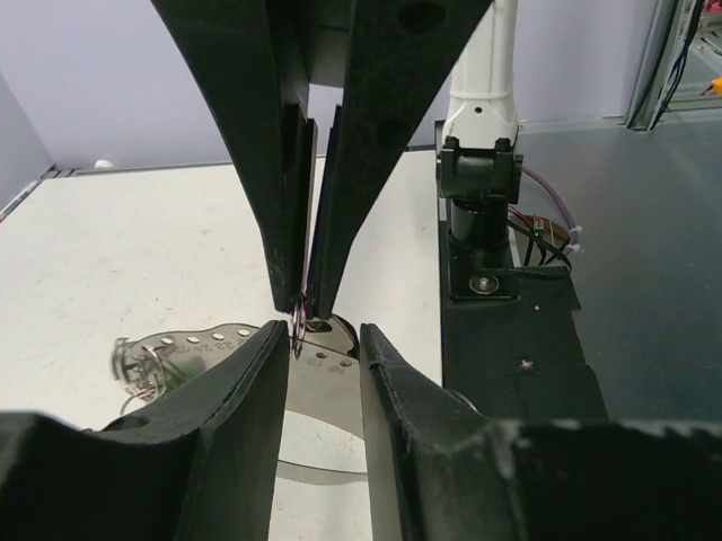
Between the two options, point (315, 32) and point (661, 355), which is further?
point (661, 355)

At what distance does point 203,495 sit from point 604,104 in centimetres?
85.2

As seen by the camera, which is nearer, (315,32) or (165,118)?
(315,32)

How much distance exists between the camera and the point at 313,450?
41.5cm

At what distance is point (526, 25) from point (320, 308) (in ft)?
2.285

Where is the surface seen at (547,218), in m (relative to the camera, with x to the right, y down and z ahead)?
(0.230, -0.064, 0.613)

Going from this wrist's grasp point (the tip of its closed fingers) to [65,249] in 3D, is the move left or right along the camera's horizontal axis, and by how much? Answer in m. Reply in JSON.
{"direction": "left", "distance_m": 0.419}

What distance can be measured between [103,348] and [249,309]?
0.170 m

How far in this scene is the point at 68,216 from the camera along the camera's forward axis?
75.8 cm

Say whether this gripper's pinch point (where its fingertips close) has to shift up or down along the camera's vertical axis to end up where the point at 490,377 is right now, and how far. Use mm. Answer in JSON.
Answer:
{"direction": "down", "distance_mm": 78}

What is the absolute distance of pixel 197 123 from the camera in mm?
847

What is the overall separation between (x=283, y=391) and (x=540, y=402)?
0.349 meters

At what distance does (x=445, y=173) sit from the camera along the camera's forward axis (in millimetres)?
487

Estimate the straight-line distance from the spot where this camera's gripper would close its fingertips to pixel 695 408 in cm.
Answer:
39.5

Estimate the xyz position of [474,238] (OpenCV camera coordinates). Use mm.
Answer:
(126, -36, 552)

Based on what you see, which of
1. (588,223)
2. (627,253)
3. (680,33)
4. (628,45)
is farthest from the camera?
(628,45)

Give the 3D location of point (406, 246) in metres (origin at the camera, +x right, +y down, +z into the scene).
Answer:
(0.055, -0.029, 0.605)

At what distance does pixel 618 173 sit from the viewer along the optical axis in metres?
0.667

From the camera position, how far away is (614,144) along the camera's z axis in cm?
71.9

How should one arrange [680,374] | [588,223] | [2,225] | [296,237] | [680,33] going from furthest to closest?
[2,225]
[680,33]
[588,223]
[680,374]
[296,237]

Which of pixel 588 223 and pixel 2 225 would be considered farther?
pixel 2 225

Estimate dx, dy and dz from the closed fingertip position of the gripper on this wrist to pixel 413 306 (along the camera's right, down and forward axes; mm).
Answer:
(68, 20, 381)

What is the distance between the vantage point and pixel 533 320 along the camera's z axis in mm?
490

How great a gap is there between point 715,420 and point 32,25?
1.029 m

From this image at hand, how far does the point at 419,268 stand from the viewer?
0.572m

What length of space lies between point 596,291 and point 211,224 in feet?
1.628

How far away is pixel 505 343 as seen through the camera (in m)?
0.474
